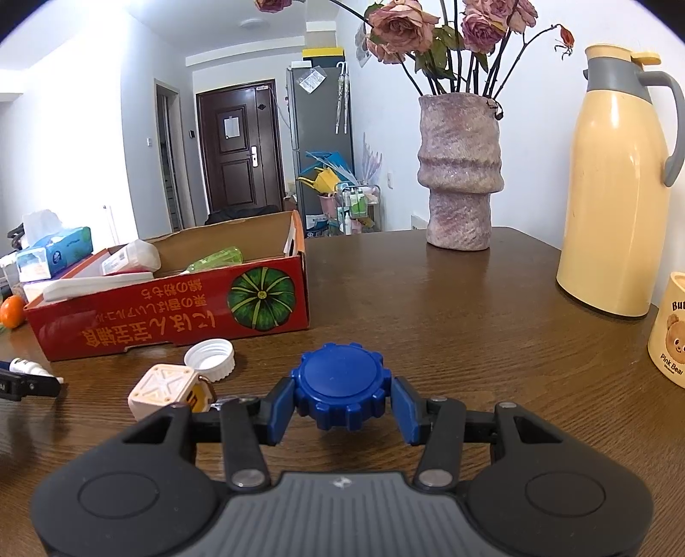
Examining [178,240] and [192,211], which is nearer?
[178,240]

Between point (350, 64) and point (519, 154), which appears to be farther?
point (350, 64)

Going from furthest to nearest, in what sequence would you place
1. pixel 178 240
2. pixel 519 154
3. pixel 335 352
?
pixel 519 154 → pixel 178 240 → pixel 335 352

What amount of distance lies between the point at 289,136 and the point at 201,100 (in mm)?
1449

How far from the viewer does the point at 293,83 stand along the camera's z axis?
91.25 inches

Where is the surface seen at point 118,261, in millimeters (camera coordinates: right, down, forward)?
(-322, -68, 369)

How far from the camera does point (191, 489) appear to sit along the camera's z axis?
4.8 cm

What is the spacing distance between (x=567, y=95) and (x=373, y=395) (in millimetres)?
667

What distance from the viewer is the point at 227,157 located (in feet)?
13.028

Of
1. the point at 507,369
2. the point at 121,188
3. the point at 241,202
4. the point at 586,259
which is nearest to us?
the point at 507,369

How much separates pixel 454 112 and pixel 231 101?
4539mm

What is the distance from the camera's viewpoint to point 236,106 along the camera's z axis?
11.984ft

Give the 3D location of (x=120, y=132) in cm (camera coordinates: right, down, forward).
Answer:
(-184.2, -145.8, 184.3)

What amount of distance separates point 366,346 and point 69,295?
0.880 ft

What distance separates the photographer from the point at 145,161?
2371 millimetres

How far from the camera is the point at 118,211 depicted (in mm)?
2138

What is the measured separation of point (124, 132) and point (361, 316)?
2872 millimetres

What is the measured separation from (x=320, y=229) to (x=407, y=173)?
52.53 inches

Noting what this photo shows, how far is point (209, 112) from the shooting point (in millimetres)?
3616

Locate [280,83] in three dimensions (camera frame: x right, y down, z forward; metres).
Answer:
(-0.892, -3.152, 3.573)

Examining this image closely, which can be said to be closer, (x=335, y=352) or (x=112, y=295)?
(x=335, y=352)

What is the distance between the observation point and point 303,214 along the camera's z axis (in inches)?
115.68

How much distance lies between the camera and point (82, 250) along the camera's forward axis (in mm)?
417
